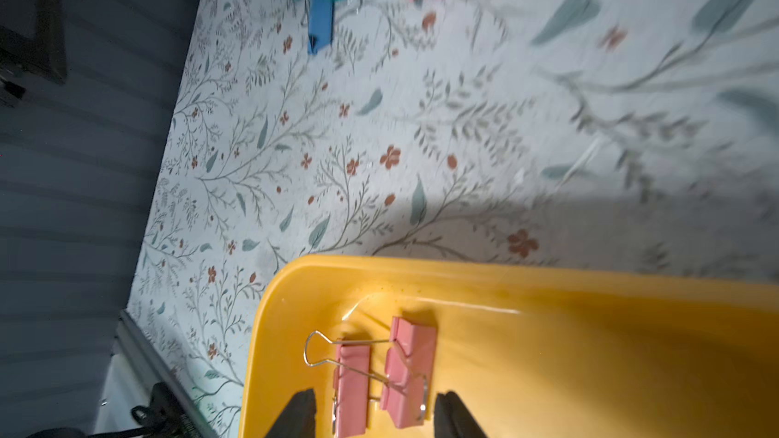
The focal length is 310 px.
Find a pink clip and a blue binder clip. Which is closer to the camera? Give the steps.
Pink clip: at (407, 361), depth ≈ 16.7 cm
Blue binder clip: at (318, 6), depth ≈ 27.9 cm
Comparison: 16.7 < 27.9
Closer to the camera: pink clip
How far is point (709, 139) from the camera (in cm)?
12.5
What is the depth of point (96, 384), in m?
0.529
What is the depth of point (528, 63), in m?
0.173
